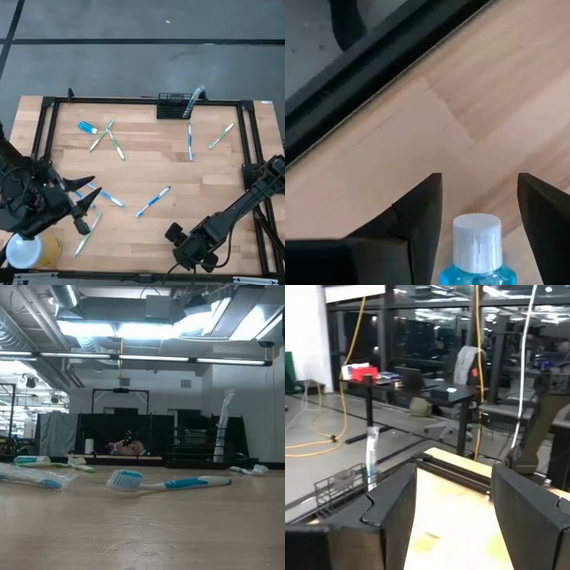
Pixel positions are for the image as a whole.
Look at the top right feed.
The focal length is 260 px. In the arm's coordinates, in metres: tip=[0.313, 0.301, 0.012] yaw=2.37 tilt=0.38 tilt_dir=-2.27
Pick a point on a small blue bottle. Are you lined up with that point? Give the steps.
Small blue bottle: pixel (477, 272)
Spot straight below the gripper: (480, 177)
Offset right in the picture: about -0.002 m
Offset up in the picture: about -0.041 m
Picture right, in the arm's axes = (cos(yaw), sin(yaw)) = (cos(2.37), sin(2.37)) = (-0.717, 0.697)
Picture up, in the arm's axes = (-sin(yaw), cos(yaw)) = (-0.697, -0.717)
Move = offset right * picture right + offset up * picture up = -0.002 * (-0.717, 0.697) + (-0.041) * (-0.697, -0.717) = (0.030, 0.028) m
Goal = tip + move = (0.313, 0.301) + (0.030, 0.028) = (0.343, 0.329) m
Distance to move = sqrt(0.030^2 + 0.028^2) = 0.041 m
Lined up (within 0.02 m)? 0.041 >= 0.02, so no
